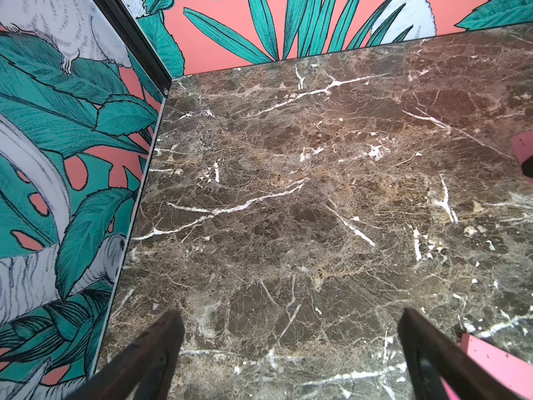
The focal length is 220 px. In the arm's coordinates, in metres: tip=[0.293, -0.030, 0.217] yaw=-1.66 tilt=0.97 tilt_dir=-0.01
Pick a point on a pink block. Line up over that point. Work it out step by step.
Pink block: at (501, 363)
Spot straight below the gripper: (309, 321)
Offset right in the image ≈ 0.190 m
Offset up in the image ≈ -0.035 m
Image right, in the arm's axes = (cos(yaw), sin(yaw)) = (cos(-1.66), sin(-1.66)) = (-0.089, -0.996)
Image up, in the arm's axes = (-sin(yaw), cos(yaw)) = (0.996, -0.089)
Move = offset right × image right + offset up × image up = 0.190 × (-0.089, -0.996) + (-0.035) × (0.996, -0.089) = (-0.052, -0.186) m
Goal = tip + move = (0.293, -0.030) + (-0.052, -0.186) = (0.241, -0.216) m
Distance to move = √((-0.052)² + (-0.186)²) = 0.193 m
Lined up already (within 0.02 m)? 0.193 ≥ 0.02, so no
